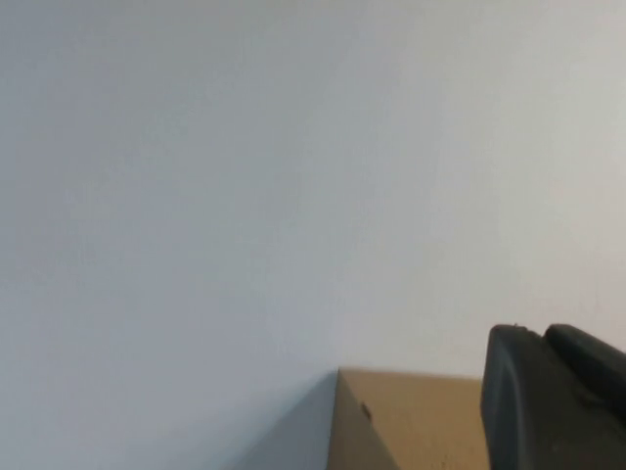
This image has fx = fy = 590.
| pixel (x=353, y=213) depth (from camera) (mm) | 546 |
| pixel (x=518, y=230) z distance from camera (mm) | 576 |
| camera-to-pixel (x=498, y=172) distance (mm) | 567 |
